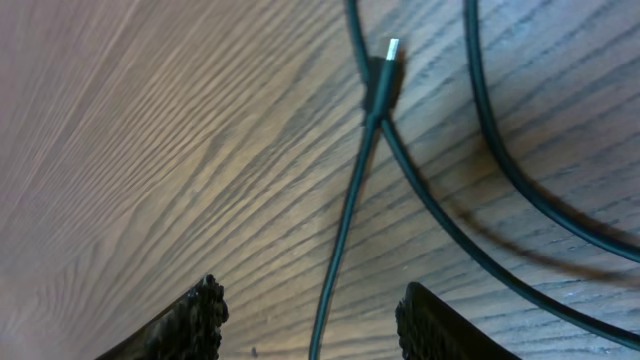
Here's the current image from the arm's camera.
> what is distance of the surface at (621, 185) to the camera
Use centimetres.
approximately 10.3 centimeters
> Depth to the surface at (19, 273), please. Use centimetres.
approximately 37.7 centimeters
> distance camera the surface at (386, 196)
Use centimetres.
approximately 14.2 centimeters
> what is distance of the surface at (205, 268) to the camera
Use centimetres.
approximately 21.0 centimeters
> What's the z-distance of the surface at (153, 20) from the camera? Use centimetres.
approximately 18.9 centimeters
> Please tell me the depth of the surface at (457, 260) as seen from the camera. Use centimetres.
approximately 13.2 centimeters
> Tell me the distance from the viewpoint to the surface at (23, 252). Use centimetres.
approximately 35.9 centimeters
